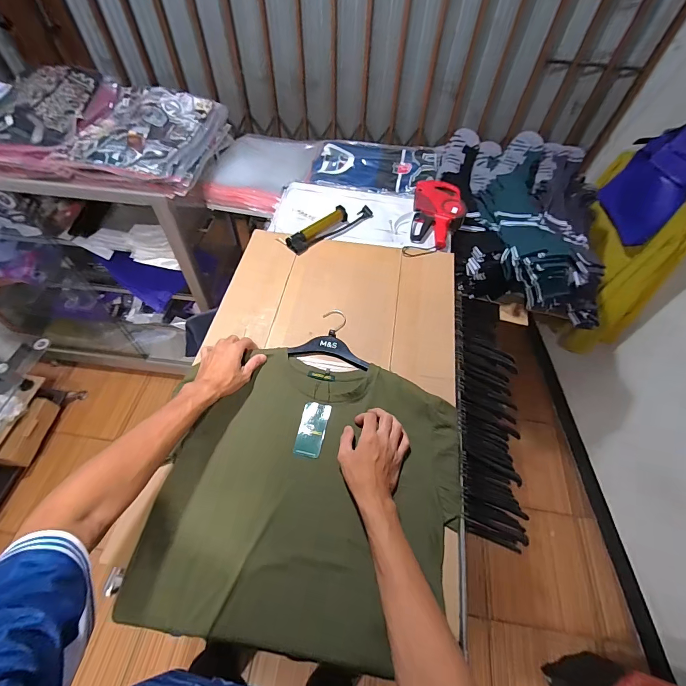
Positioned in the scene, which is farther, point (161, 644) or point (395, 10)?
point (395, 10)

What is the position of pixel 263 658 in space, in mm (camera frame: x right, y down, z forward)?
(-279, 1104, 1238)

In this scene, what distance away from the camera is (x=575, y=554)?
1.463 metres

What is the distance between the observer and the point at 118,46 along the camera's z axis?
1919 mm

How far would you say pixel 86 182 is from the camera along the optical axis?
93.2 centimetres

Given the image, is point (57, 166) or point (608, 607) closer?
point (57, 166)

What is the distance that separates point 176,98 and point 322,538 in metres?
1.198

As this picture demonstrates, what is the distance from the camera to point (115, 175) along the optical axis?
2.928 ft

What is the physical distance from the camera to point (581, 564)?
144.2 centimetres

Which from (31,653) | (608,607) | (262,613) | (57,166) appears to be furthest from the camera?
(608,607)

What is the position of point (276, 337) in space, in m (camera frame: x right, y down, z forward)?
(-0.139, -0.012, 0.736)

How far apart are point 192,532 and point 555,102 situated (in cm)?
233.6

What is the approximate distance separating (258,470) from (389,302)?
439 mm

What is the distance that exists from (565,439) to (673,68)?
1632 mm

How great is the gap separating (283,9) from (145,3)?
0.740 metres

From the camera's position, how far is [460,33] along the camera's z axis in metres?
1.656

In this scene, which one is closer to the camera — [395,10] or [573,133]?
[395,10]

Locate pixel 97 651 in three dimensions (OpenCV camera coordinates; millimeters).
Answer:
(-379, 476, 546)

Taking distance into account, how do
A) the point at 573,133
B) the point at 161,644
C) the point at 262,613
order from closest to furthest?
the point at 262,613 < the point at 161,644 < the point at 573,133

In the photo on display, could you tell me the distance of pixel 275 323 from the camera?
29.79 inches

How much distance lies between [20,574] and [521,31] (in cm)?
232.8

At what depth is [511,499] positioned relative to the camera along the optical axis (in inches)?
35.04

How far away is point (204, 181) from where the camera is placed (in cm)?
114.9
